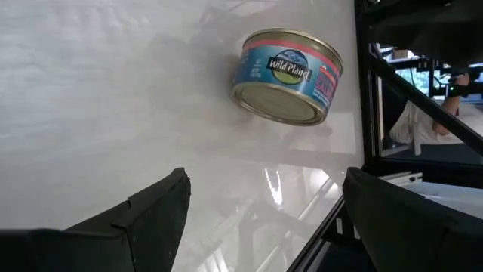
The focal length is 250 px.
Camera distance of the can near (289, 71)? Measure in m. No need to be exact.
0.17 m or so.
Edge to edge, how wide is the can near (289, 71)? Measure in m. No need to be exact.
Best guess: 0.08 m.
